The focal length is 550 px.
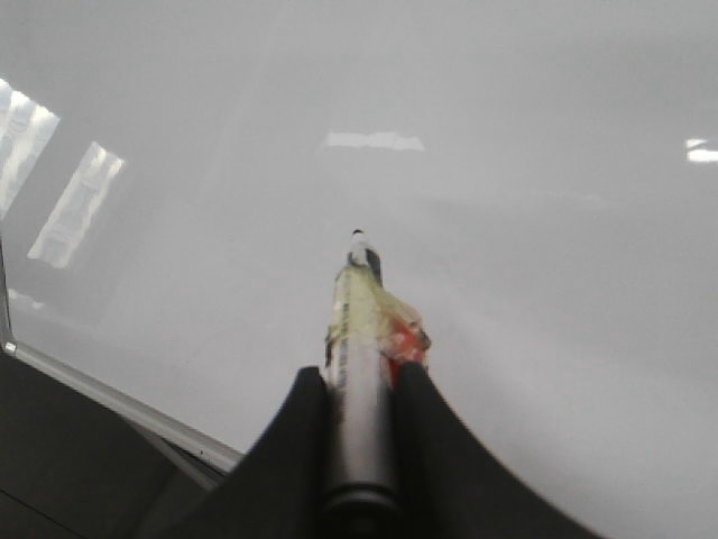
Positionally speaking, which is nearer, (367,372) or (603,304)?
(367,372)

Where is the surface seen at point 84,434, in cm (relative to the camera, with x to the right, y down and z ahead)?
(-57.7, 36.4, 114.9)

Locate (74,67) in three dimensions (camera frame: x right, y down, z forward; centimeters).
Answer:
(-21.4, -14.1, 41.2)

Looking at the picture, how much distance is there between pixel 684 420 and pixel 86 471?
1.246 meters

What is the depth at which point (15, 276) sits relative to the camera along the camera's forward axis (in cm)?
53.8

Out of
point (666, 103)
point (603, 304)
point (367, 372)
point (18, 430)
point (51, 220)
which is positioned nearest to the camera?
point (367, 372)

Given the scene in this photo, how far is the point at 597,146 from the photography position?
22.4 cm

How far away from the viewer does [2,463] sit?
1.020m

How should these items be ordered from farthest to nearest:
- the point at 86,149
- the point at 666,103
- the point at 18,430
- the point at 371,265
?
the point at 18,430 > the point at 86,149 > the point at 666,103 > the point at 371,265

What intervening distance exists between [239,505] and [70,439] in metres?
1.250

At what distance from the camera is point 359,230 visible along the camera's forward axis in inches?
11.48

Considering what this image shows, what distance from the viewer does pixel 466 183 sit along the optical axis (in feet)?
0.848

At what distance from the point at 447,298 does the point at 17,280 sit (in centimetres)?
45.8

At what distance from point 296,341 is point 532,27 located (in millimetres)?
216

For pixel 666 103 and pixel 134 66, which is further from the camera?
pixel 134 66

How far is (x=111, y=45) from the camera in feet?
1.256

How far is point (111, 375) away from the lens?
1.551 ft

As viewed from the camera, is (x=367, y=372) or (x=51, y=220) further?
(x=51, y=220)

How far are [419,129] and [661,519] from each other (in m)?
0.204

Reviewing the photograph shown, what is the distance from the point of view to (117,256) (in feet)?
1.415

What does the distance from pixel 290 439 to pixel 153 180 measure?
0.342 m

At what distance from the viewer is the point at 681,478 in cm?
23.2

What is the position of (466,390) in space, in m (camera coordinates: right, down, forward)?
(0.052, 0.068, 0.281)
